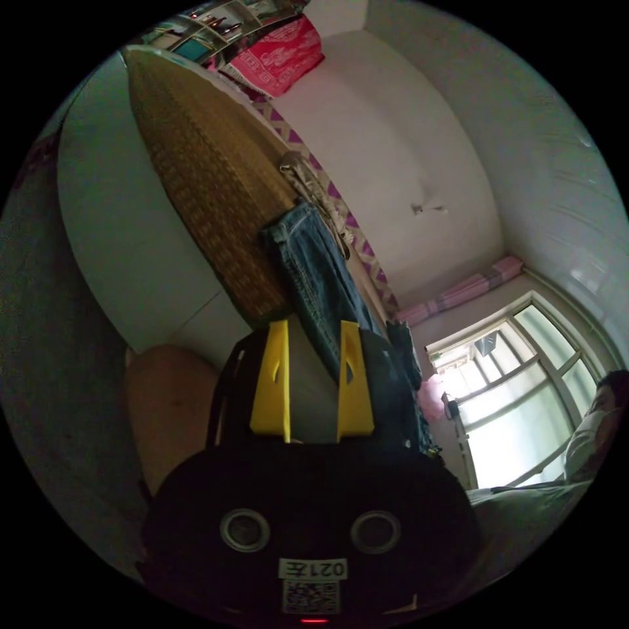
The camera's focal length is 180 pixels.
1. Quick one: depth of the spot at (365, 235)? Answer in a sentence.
It's roughly 2.26 m from the lens.
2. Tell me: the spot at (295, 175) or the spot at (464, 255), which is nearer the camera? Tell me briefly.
The spot at (295, 175), by the look of it.
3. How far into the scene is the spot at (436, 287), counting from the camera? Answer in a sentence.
It's about 2.46 m away.
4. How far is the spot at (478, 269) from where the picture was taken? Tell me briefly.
2.15 m, roughly.
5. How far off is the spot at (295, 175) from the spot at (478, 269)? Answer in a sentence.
They're about 3.08 m apart.
